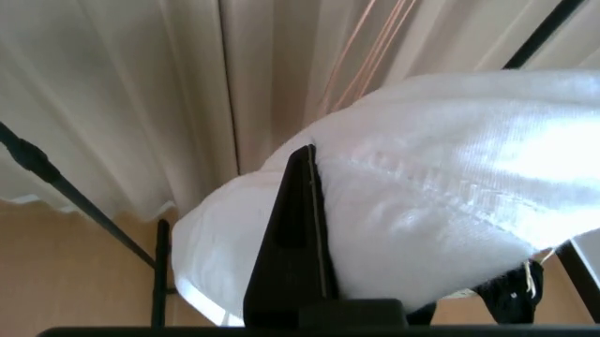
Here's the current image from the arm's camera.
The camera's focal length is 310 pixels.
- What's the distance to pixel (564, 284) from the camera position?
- That's 1.341 metres.
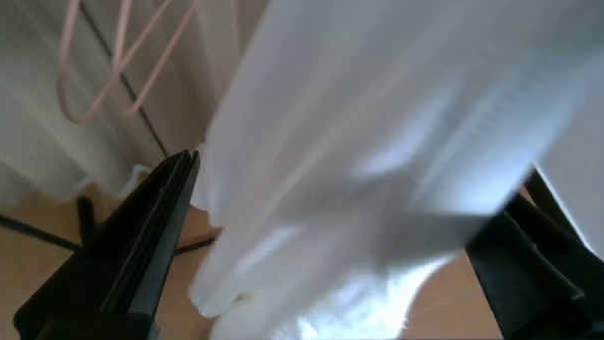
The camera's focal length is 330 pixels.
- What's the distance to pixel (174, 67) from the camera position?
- That's 0.836 metres.
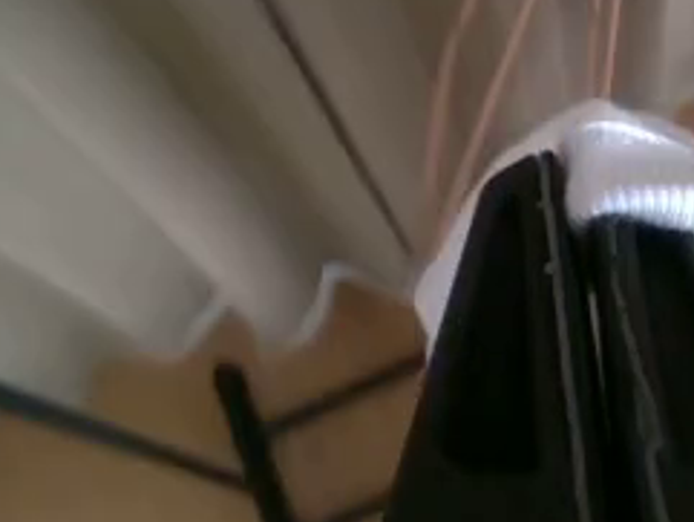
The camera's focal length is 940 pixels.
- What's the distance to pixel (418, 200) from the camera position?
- That's 1.281 metres.
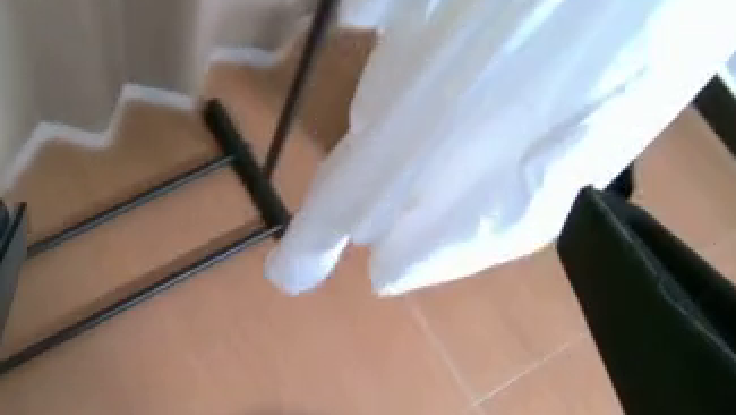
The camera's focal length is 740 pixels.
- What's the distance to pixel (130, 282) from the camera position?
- That's 1.267 metres.
